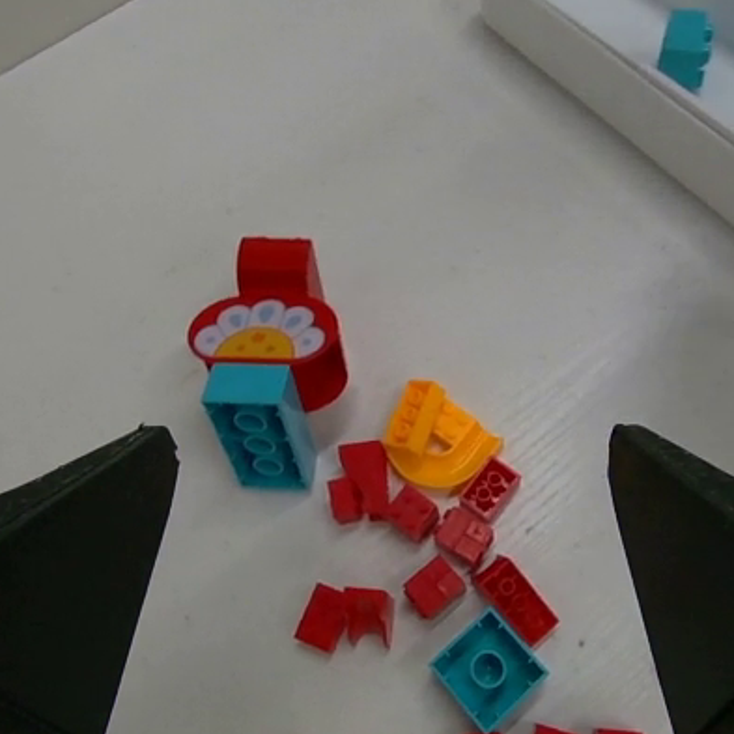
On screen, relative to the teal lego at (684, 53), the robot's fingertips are lower.
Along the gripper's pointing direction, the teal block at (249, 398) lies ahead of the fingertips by 0.082 m.
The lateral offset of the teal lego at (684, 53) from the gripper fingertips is 0.143 m right.
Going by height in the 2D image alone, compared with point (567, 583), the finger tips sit higher.
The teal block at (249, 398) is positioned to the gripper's left.
